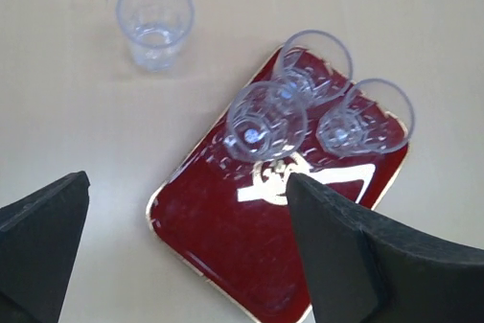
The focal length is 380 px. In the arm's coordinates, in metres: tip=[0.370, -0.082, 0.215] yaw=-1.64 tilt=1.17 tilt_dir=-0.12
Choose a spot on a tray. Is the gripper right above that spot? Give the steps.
Tray: pixel (219, 211)
Going straight down, the gripper lands at: (171, 217)
Error right in the picture ≈ 0.045 m
Error up in the picture ≈ 0.006 m
Picture right, in the arm's axes = (cos(yaw), sin(yaw)) = (cos(-1.64), sin(-1.64)) = (-0.069, -0.998)
Picture up, in the arm's axes = (-sin(yaw), cos(yaw)) = (0.998, -0.069)
Move = error right × picture right + error up × picture up = 0.045 × (-0.069, -0.998) + 0.006 × (0.998, -0.069) = (0.003, -0.045) m
New position = tip + move = (0.370, -0.082) + (0.003, -0.045) = (0.373, -0.127) m
Length of the move = √(0.003² + (-0.045)²) = 0.045 m
Lined up (within 0.02 m)? 0.045 ≥ 0.02, so no
